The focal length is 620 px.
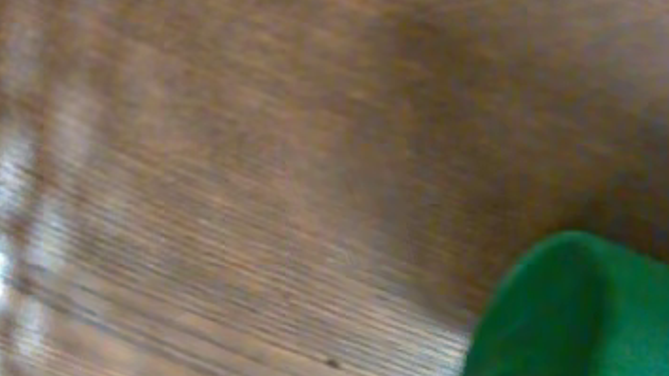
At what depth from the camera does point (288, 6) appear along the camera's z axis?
157 millimetres

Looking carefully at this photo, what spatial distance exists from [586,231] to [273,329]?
0.093m

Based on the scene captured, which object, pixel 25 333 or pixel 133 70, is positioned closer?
pixel 133 70

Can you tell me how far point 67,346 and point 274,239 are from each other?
0.082 metres

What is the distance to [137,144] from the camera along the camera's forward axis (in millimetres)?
170

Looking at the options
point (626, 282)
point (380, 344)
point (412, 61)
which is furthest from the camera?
point (380, 344)

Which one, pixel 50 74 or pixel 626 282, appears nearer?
pixel 626 282

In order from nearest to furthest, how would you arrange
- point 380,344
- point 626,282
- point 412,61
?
point 626,282
point 412,61
point 380,344

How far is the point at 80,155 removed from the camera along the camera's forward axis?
17.2 cm

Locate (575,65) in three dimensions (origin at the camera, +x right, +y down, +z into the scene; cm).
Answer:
(5.8, -2.9, 15.7)

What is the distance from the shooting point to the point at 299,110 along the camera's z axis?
0.539 feet

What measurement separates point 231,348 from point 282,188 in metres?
0.056

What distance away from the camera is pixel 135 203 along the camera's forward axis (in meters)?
0.175

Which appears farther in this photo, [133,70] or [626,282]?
[133,70]

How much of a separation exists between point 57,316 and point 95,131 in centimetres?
6.4

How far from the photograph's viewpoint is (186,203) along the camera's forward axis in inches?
6.85

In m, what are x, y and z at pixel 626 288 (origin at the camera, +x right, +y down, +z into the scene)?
(0.059, 0.021, 0.127)

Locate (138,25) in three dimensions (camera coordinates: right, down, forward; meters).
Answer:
(-0.051, -0.042, 0.160)

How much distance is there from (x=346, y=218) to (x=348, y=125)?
2.6cm

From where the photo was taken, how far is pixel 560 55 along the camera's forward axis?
0.512 feet

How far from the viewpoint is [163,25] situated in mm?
160

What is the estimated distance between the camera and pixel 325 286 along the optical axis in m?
0.179

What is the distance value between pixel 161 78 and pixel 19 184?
0.056 metres
